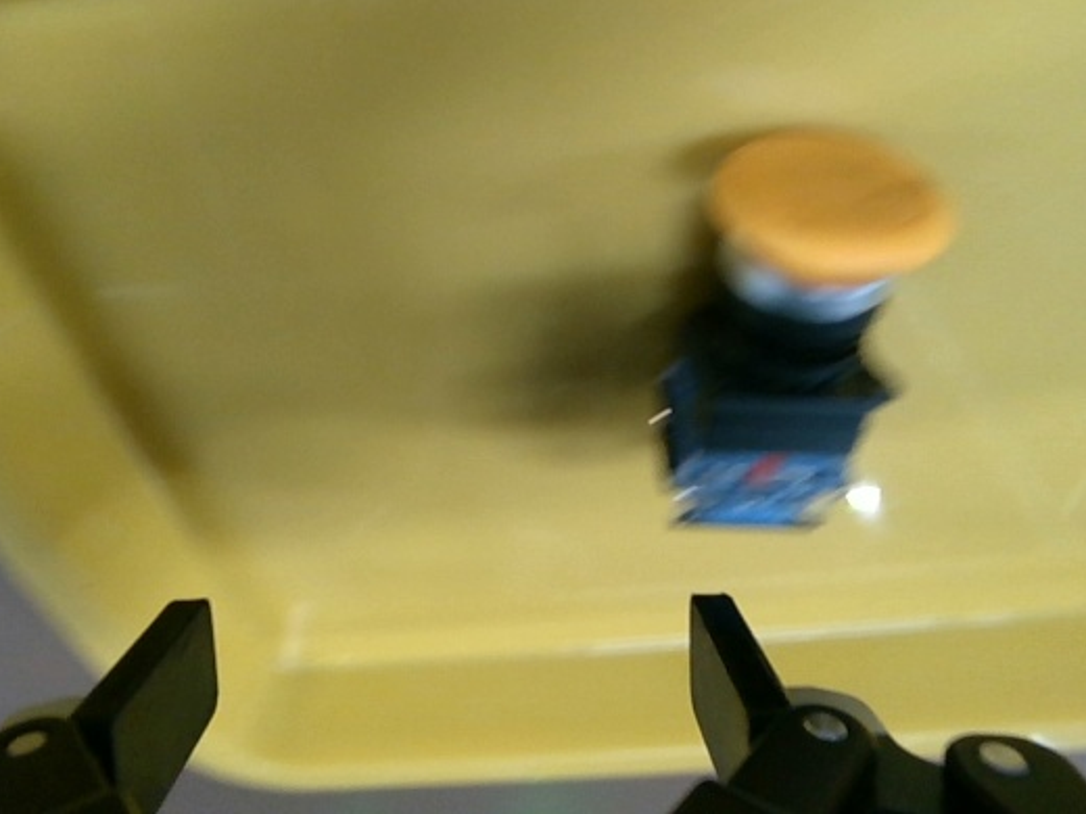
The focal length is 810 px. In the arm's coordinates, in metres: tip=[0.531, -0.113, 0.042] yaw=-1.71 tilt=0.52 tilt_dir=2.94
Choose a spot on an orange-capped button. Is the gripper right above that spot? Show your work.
Orange-capped button: pixel (800, 345)
Spot straight below the gripper: (467, 444)
Gap right in the picture ≈ 0.064 m
Gap up in the picture ≈ 0.054 m
Picture right, in the arm's axes = (cos(yaw), sin(yaw)) = (cos(-1.71), sin(-1.71)) = (-0.139, -0.990)
Picture up, in the arm's axes = (-sin(yaw), cos(yaw)) = (0.990, -0.139)
Move = gap right × picture right + gap up × picture up = 0.064 × (-0.139, -0.990) + 0.054 × (0.990, -0.139) = (0.045, -0.071) m
New position = tip + move = (0.531, -0.113) + (0.045, -0.071) = (0.576, -0.184) m
Length of the move = √(0.045² + (-0.071)²) = 0.084 m
Lined up (within 0.02 m)? 0.084 ≥ 0.02, so no
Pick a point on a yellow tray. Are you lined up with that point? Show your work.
Yellow tray: pixel (147, 230)
Spot straight below the gripper: (467, 444)
Gap right in the picture ≈ -0.063 m
Gap up in the picture ≈ 0.062 m
Picture right, in the arm's axes = (cos(yaw), sin(yaw)) = (cos(-1.71), sin(-1.71)) = (-0.139, -0.990)
Picture up, in the arm's axes = (-sin(yaw), cos(yaw)) = (0.990, -0.139)
Move = gap right × picture right + gap up × picture up = -0.063 × (-0.139, -0.990) + 0.062 × (0.990, -0.139) = (0.070, 0.054) m
New position = tip + move = (0.531, -0.113) + (0.070, 0.054) = (0.601, -0.059) m
Length of the move = √(0.070² + 0.054²) = 0.088 m
Lined up (within 0.02 m)? 0.088 ≥ 0.02, so no
